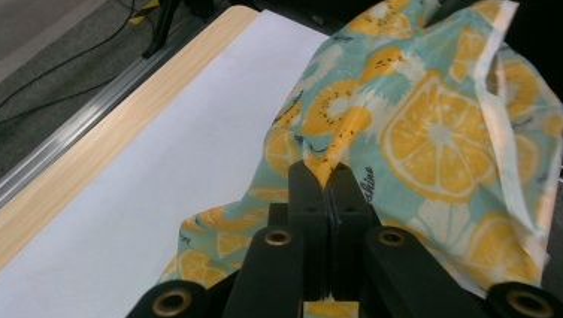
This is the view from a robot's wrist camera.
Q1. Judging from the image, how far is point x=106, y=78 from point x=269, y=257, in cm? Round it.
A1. 142

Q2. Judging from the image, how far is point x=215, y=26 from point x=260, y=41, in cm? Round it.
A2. 8

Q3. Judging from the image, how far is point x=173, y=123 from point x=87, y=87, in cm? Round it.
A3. 102

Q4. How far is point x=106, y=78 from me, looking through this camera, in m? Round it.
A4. 1.27

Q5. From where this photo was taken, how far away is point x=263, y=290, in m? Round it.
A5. 0.06

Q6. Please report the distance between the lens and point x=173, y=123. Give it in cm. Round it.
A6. 44

